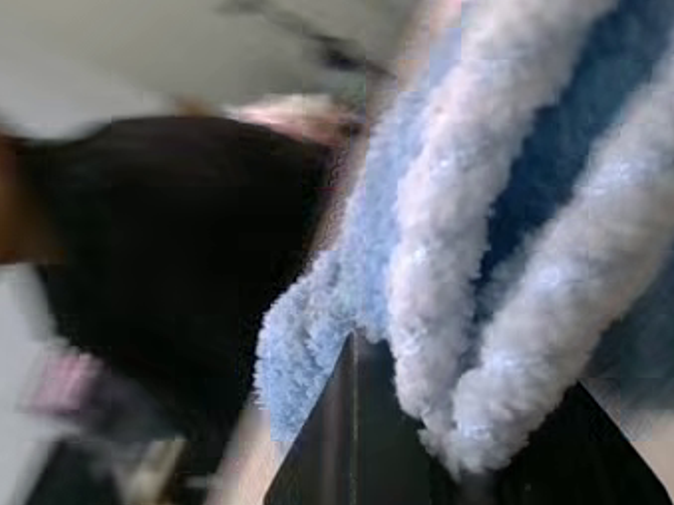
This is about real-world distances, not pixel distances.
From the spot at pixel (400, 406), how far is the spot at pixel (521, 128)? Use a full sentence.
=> The estimated distance from the spot at pixel (521, 128) to the spot at pixel (400, 406) is 2.5 centimeters.
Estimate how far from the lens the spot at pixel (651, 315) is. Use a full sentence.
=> From where the picture was taken, the spot at pixel (651, 315) is about 7.2 centimeters away.
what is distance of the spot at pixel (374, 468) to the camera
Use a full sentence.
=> In camera coordinates, the spot at pixel (374, 468) has a depth of 6.1 centimeters.
